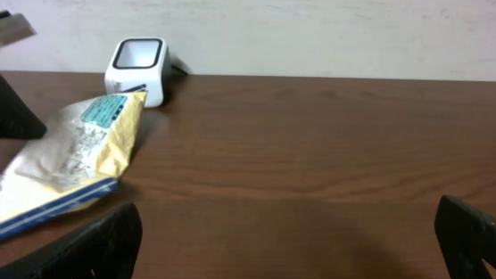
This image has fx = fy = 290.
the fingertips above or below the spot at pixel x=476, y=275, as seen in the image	Above
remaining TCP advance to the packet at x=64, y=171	6.9 in
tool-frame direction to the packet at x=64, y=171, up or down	Down
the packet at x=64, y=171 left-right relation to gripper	Left
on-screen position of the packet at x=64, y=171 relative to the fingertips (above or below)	Above
